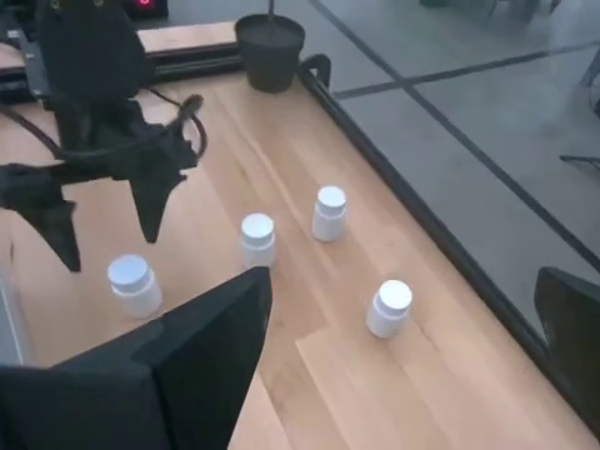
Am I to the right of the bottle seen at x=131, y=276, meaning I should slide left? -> Yes
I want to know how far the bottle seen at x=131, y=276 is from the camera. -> 397 millimeters
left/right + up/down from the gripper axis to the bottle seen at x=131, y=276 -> Left by 236 millimeters and down by 135 millimeters
